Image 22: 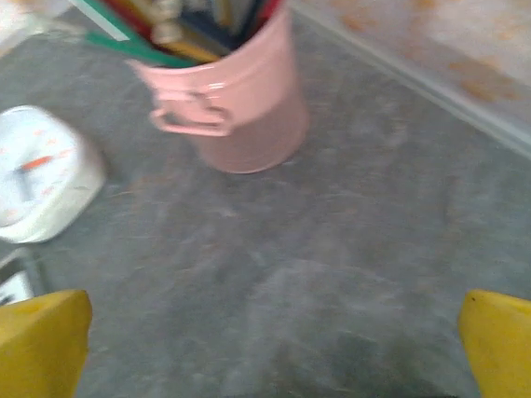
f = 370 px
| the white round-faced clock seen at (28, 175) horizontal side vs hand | left |
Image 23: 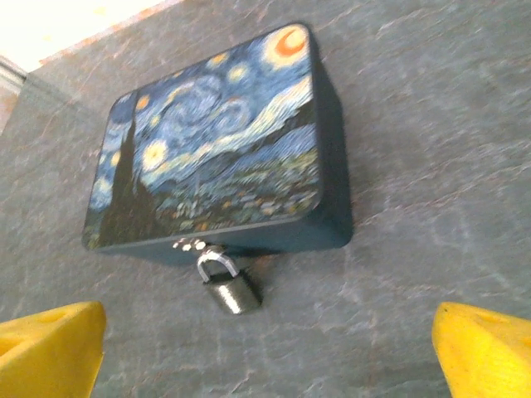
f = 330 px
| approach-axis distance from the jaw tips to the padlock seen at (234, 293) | 0.094 metres |
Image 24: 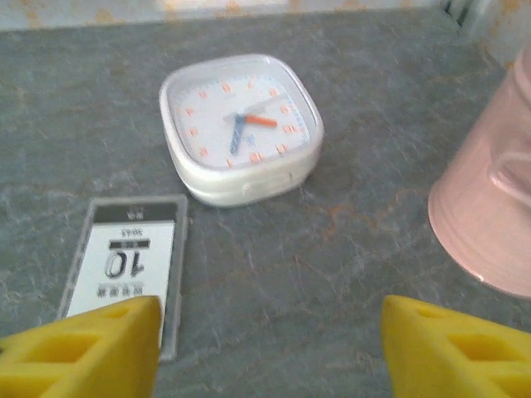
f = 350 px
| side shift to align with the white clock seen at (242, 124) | 0.018 metres left |
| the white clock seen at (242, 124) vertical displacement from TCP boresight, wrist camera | 0.013 metres up |
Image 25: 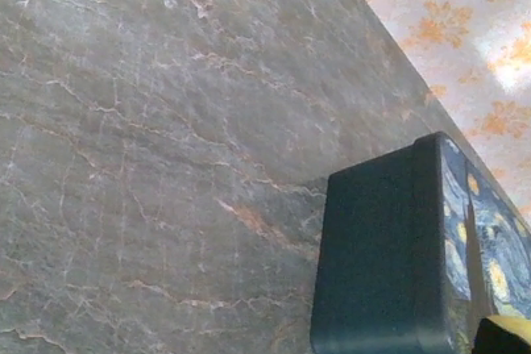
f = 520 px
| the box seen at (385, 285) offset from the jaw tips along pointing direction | 0.133 metres |
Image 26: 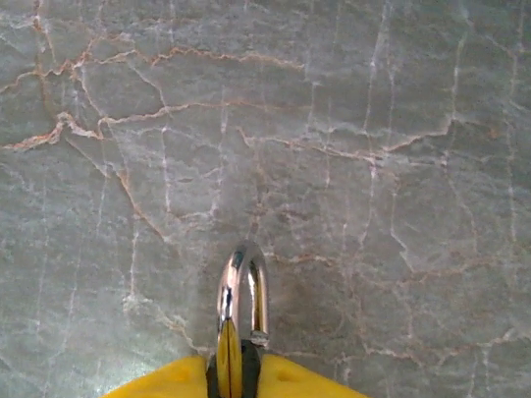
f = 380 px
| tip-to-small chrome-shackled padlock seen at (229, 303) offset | 0.002 metres left, then 0.017 metres up, then 0.006 metres forward |
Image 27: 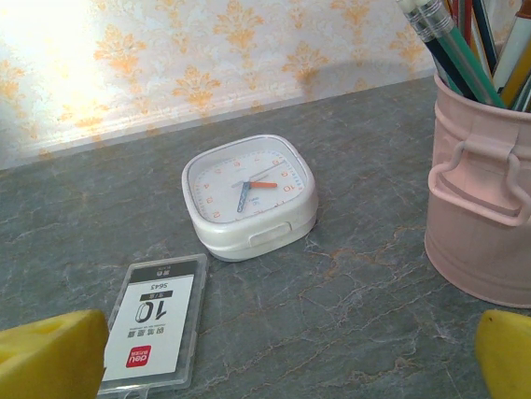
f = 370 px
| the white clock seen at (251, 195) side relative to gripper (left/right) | left |
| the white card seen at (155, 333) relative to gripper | 0.078 metres left, then 0.092 metres down, then 0.083 metres forward |
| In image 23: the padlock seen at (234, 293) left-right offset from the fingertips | 0.023 metres left |
